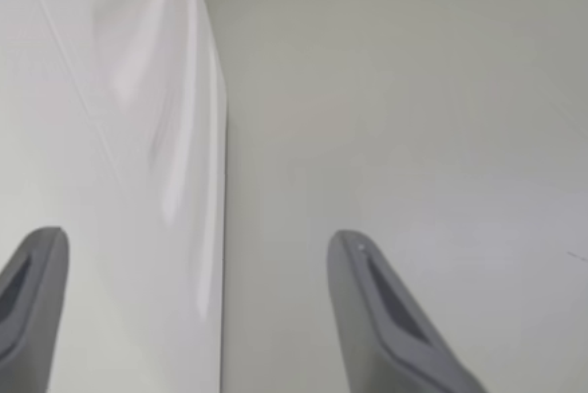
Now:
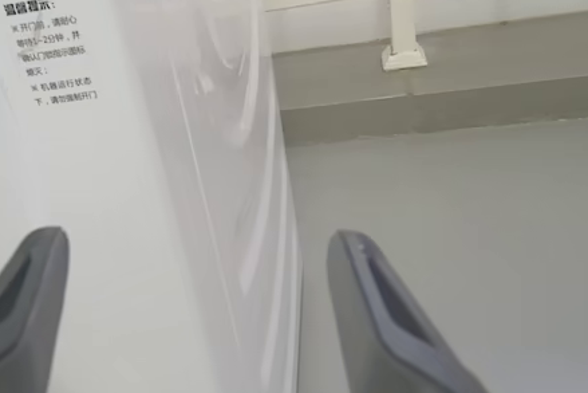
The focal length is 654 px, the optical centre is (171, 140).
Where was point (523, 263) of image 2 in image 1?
[471, 64]
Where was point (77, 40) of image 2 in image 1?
out of view
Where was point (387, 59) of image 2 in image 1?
out of view
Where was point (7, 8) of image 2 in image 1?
out of view
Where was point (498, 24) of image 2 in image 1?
out of view
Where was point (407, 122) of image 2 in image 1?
out of view
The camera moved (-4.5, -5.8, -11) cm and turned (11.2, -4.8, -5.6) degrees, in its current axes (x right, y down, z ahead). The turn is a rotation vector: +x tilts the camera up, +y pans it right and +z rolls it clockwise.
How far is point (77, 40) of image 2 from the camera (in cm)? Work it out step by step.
Match in image 1: out of view, so can't triangulate
Depth by eye: about 26.2 cm
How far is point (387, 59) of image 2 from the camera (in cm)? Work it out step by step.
Match in image 1: out of view, so can't triangulate
Depth by eye: about 103.5 cm
